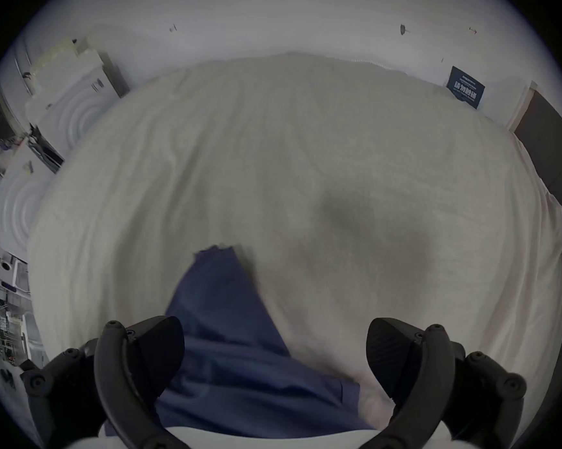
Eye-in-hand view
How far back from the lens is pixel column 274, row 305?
12.2 cm.
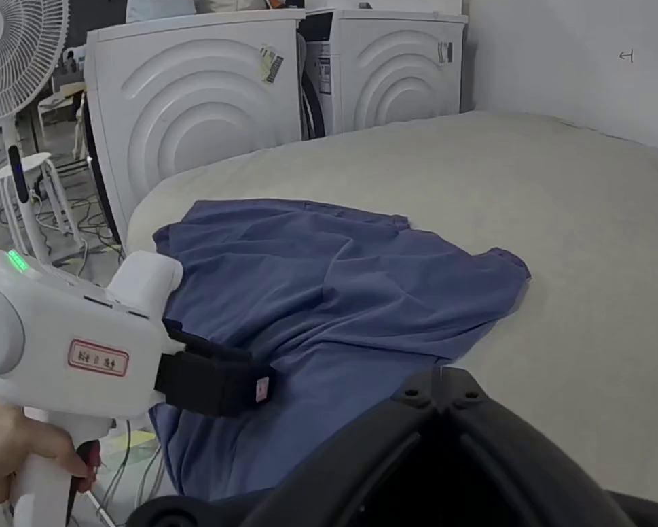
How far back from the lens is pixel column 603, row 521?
4.3 cm.
